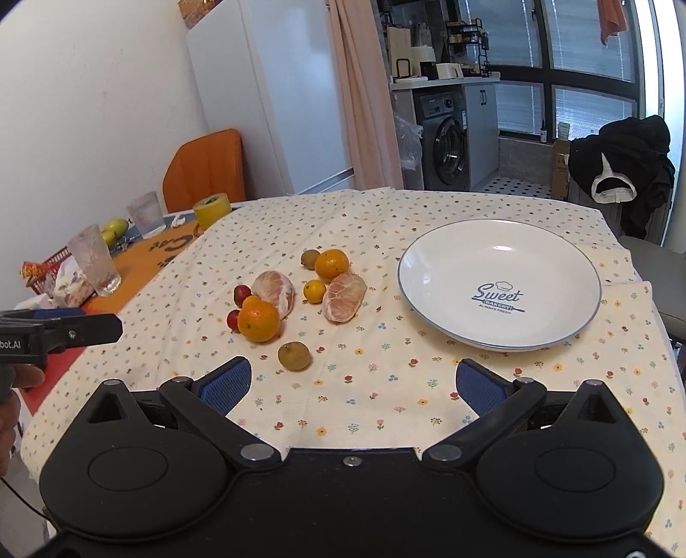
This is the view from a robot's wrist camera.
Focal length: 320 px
**Question:** Which one is farther, camera-wise: the white plate or the yellow tape roll?
**Answer:** The yellow tape roll

**Question:** What is the direct line distance between the small brown-green round fruit located at (294, 355) and the yellow tape roll located at (213, 208) (m)?
**Answer:** 0.469 m

**Question:** Which is closer to the camera if you compare the washing machine and the white fridge?
**Answer:** The white fridge

**Question:** The small brown-green round fruit located at (294, 355): how wide (m)?
**Answer:** 0.029 m

